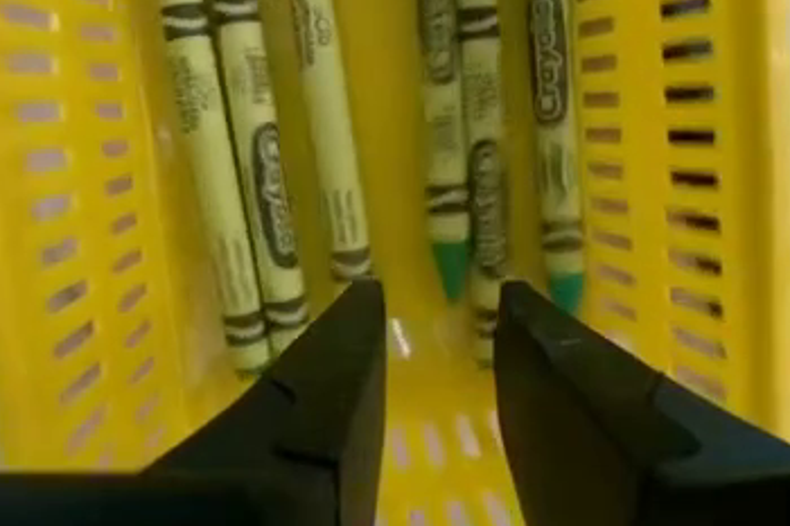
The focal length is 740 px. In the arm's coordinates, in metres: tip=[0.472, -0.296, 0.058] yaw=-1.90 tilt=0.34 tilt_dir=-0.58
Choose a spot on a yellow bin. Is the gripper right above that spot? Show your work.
Yellow bin: at (721, 136)
Going straight down, the gripper lands at: (414, 281)
Error right in the image ~ 0.042 m
Error up in the image ~ 0.027 m
Image right, in the arm's axes = (cos(yaw), sin(yaw)) = (cos(-1.90), sin(-1.90)) = (-0.323, -0.946)
Image up, in the arm's axes = (-sin(yaw), cos(yaw)) = (0.946, -0.323)
Move = error right * image right + error up * image up = 0.042 * (-0.323, -0.946) + 0.027 * (0.946, -0.323) = (0.012, -0.048) m
Target = tip + move = (0.472, -0.296) + (0.012, -0.048) = (0.484, -0.344) m
Length of the move = sqrt(0.012**2 + (-0.048)**2) = 0.049 m
Lined up (within 0.02 m)? 0.049 >= 0.02, so no
